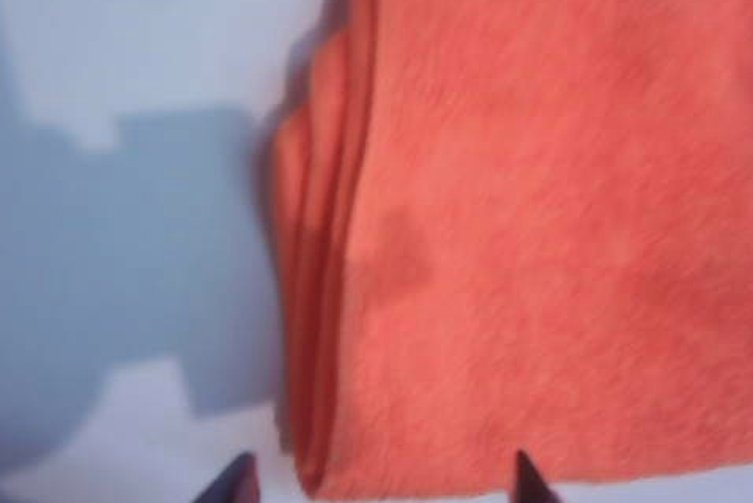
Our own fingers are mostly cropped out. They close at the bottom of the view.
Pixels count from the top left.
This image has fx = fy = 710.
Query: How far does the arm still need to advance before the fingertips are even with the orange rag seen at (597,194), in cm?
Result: approx. 9.0 centimeters
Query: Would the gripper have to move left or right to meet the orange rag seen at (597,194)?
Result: right
